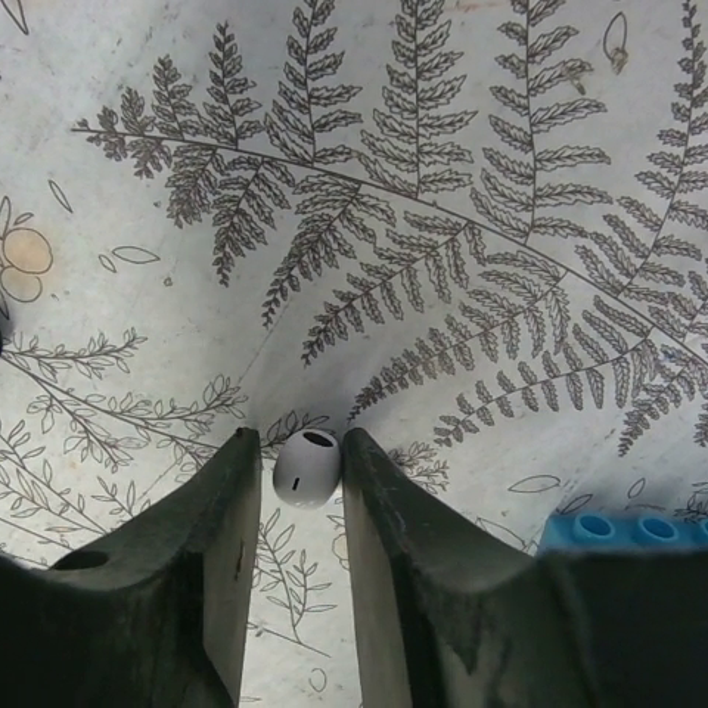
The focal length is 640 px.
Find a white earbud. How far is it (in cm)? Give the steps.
Location: (304, 472)
Edge pixels: (306, 429), (306, 508)
Apparent size = 508 - 429 = 79 px
Actual size ≈ 1.8 cm
Depth = focal length × actual size / apparent size = 640 × 1.8 / 79 = 14.6 cm
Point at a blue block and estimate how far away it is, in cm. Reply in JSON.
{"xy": [586, 531], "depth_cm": 15.3}
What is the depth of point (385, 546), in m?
0.079
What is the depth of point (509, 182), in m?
0.124
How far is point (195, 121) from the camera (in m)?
0.118
